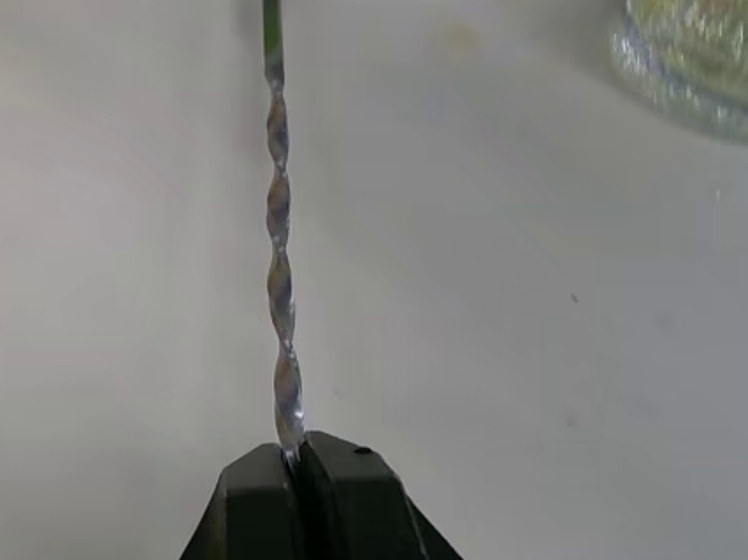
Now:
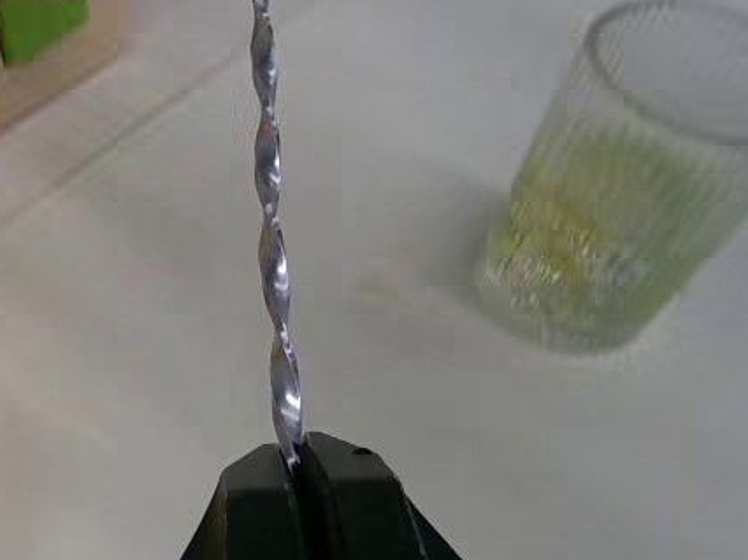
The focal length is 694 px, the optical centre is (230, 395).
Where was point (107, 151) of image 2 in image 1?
out of view
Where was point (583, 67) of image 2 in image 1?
out of view
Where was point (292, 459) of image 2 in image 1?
on the gripper
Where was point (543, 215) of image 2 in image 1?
out of view
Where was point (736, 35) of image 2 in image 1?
out of view
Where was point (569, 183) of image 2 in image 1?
out of view
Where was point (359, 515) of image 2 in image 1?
on the gripper
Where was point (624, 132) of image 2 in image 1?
out of view
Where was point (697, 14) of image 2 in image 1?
out of view
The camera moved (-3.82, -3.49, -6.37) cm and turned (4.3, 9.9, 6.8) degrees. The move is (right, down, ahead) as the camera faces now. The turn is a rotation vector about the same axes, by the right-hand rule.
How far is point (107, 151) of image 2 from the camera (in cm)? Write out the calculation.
Match in image 1: out of view, so can't triangulate
Estimated depth ~ 30.2 cm
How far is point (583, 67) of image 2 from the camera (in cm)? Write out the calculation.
Match in image 1: out of view, so can't triangulate
Estimated depth ~ 19.2 cm
